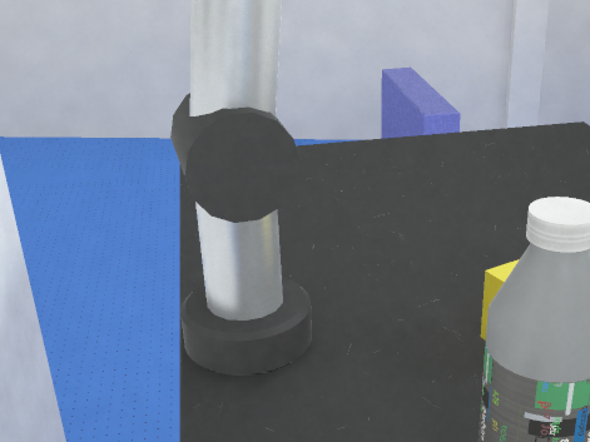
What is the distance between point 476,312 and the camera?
60.4cm

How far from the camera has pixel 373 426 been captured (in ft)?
1.60

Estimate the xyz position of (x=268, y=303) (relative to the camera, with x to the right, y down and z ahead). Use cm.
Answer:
(-1.8, 5.7, 54.6)

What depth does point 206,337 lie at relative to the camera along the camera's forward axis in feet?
1.75

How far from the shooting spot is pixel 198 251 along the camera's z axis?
723 millimetres

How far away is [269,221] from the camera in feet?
1.72

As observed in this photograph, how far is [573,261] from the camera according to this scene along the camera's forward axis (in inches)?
13.45

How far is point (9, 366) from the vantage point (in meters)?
0.88

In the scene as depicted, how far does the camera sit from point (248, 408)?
510 millimetres

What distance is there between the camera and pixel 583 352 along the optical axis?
0.34 m
